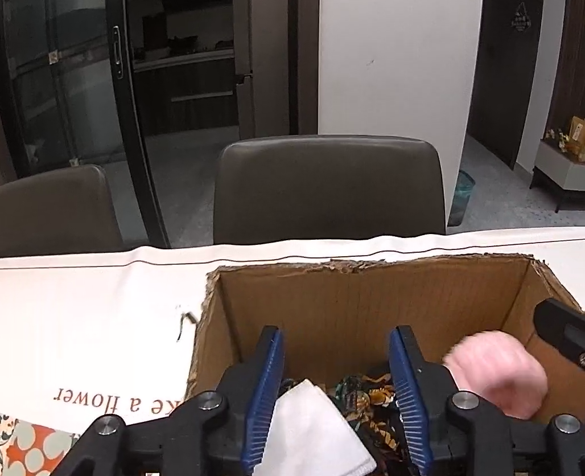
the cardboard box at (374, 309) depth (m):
0.23
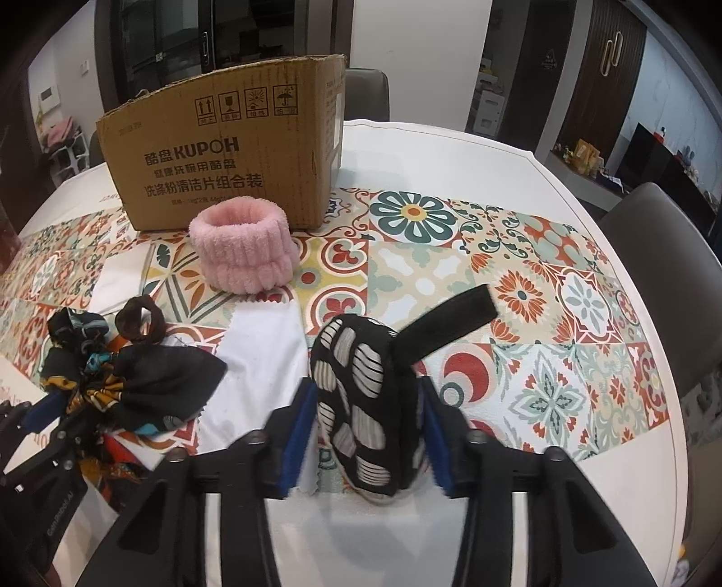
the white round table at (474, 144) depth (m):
0.44
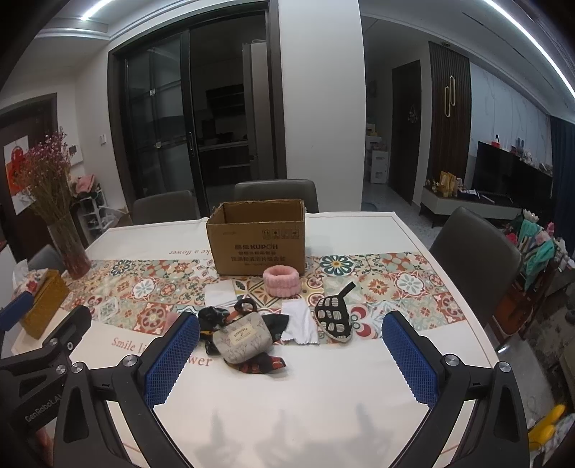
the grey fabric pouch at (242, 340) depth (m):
0.35
